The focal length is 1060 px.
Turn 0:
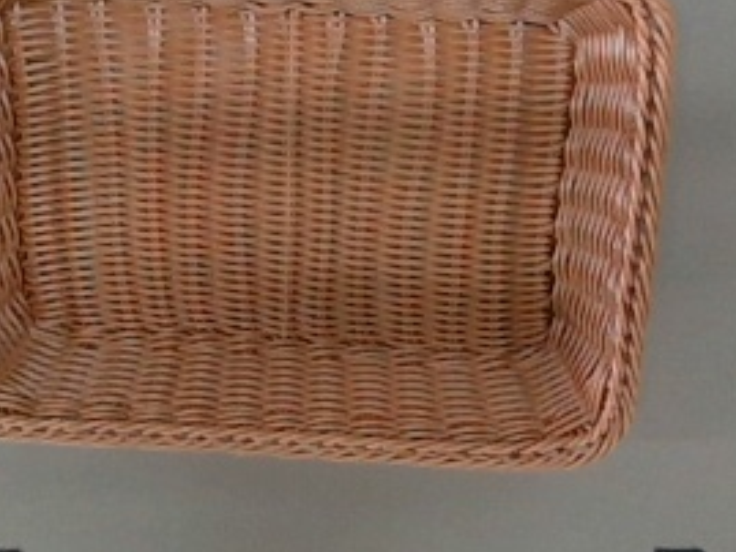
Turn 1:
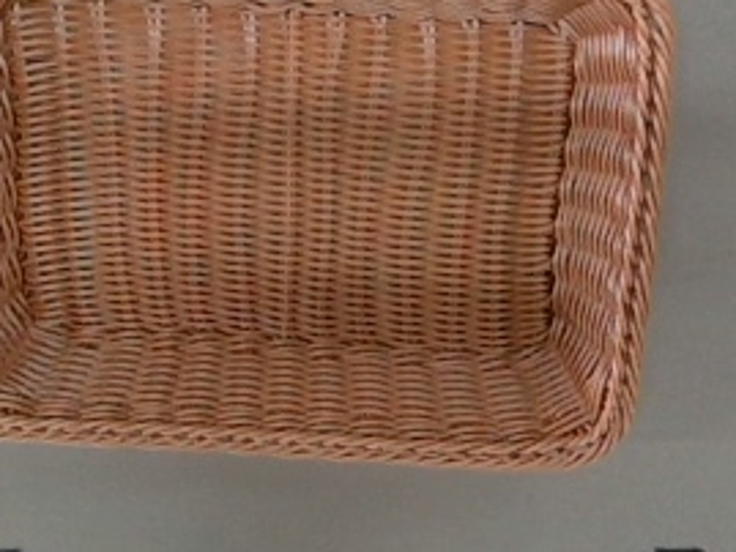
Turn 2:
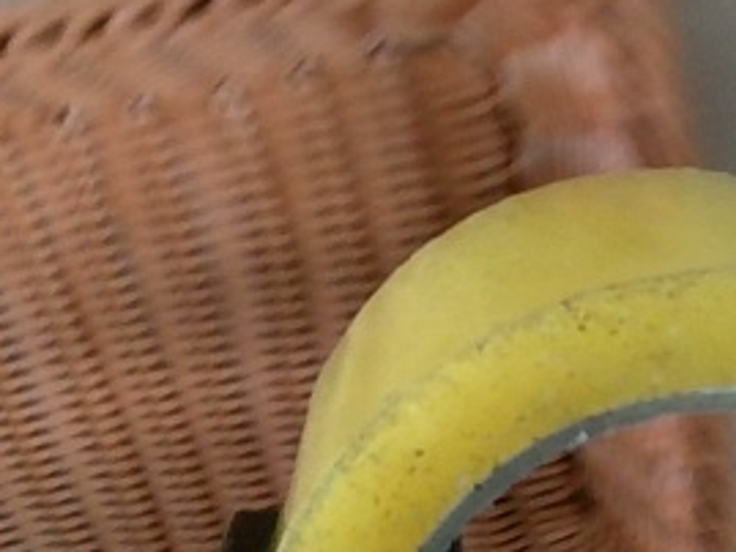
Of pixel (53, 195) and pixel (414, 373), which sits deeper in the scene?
pixel (53, 195)
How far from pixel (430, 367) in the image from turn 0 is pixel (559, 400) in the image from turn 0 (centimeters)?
6.7
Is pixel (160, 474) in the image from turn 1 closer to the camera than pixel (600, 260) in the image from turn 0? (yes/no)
No.
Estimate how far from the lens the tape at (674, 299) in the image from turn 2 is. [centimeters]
11.6
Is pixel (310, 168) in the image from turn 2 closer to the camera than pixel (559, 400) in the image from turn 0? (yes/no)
Yes.
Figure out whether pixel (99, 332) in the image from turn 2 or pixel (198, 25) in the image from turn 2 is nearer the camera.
pixel (198, 25) in the image from turn 2
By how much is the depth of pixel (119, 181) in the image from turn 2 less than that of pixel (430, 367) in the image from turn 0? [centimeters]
26.5
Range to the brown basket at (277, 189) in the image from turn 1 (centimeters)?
52.9
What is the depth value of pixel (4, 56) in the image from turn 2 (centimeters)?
21.2
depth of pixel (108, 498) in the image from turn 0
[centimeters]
59.8
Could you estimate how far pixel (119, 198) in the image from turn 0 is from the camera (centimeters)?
53.3
